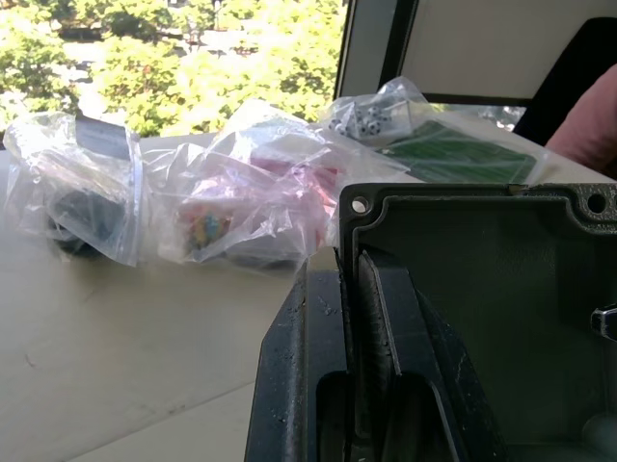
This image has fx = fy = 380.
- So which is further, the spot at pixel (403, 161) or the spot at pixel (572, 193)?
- Probably the spot at pixel (403, 161).
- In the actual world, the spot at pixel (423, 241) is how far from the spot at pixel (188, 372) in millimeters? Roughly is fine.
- They're about 193 millimetres apart.
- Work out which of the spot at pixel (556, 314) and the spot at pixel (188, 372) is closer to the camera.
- Going with the spot at pixel (556, 314).
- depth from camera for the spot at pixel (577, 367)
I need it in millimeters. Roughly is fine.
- The camera is 103 millimetres from the spot at pixel (577, 367).
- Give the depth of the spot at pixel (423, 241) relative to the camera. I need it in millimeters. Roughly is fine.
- It's 98 millimetres away.
